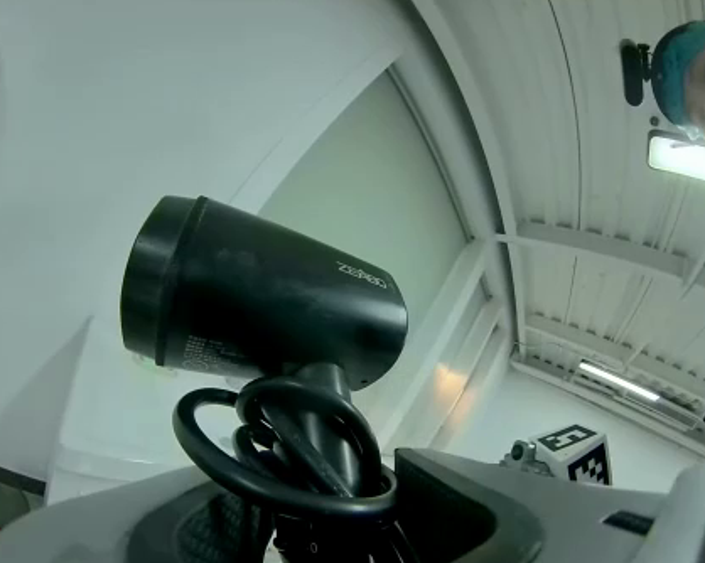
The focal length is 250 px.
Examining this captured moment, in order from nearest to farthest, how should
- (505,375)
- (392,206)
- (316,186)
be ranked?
1. (316,186)
2. (392,206)
3. (505,375)

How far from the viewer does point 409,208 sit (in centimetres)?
163.6

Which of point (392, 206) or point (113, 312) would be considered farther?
point (392, 206)

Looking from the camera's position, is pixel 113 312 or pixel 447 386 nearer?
pixel 113 312

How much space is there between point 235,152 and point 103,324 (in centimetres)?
65.0

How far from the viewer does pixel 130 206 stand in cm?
55.5

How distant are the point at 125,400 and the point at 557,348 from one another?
5.19 meters

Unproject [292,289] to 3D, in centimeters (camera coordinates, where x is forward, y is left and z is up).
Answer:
(9.2, 2.2, -0.3)

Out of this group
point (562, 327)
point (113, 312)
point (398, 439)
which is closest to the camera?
point (113, 312)

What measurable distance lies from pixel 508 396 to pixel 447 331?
339.1 centimetres

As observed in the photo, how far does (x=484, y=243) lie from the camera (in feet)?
7.43

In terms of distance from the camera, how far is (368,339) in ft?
0.34

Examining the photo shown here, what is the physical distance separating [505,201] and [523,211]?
14.66 inches

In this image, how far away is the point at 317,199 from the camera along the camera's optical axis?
115.5 cm

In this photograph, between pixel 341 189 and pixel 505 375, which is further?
pixel 505 375

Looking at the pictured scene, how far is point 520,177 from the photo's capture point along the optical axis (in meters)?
1.84

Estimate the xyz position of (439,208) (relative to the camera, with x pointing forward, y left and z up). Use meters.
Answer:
(1.894, -0.649, 0.559)

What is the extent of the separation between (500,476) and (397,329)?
0.224 feet

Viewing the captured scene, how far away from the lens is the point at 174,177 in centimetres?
62.6

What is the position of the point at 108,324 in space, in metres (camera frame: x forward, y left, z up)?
(0.533, 0.690, -0.094)

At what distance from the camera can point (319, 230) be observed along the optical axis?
1.19 meters

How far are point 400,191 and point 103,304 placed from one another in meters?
1.53

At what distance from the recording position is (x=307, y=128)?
89.0 centimetres
